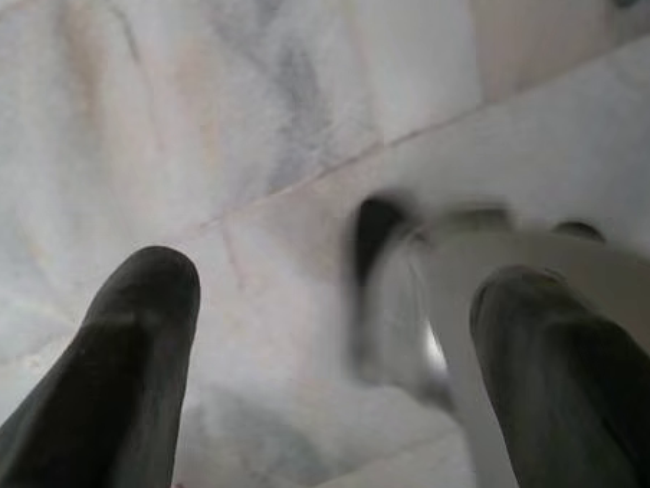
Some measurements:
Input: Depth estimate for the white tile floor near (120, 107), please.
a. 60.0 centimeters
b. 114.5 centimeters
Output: a
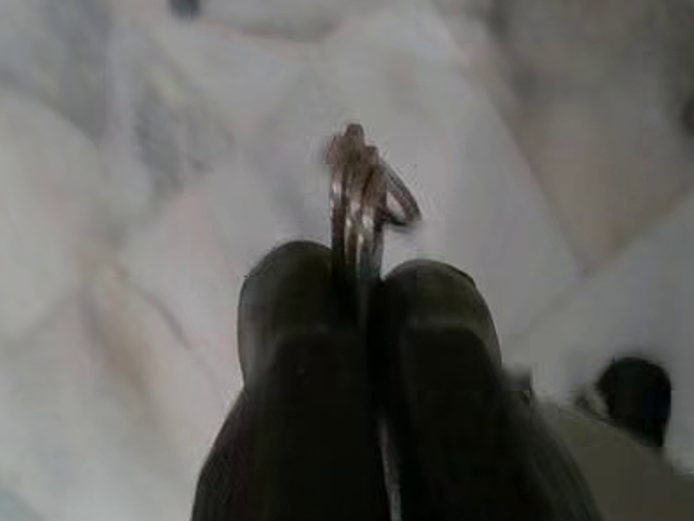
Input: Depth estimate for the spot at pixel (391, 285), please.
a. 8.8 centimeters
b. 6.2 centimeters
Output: a
